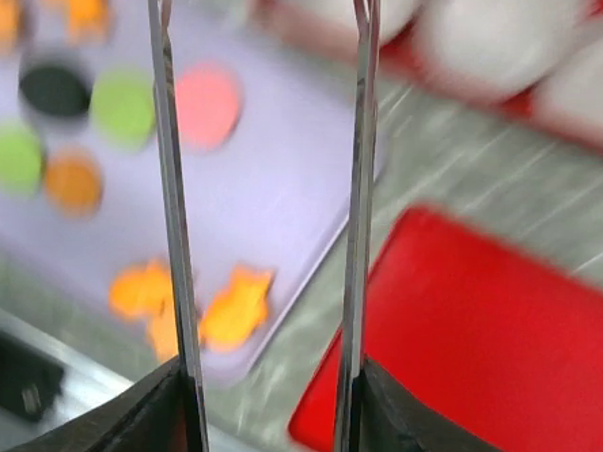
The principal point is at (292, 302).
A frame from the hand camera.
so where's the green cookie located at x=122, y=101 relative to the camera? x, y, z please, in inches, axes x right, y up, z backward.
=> [-4.2, 5.0, -13.3]
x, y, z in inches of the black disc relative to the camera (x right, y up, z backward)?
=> [-6.0, 5.4, -13.3]
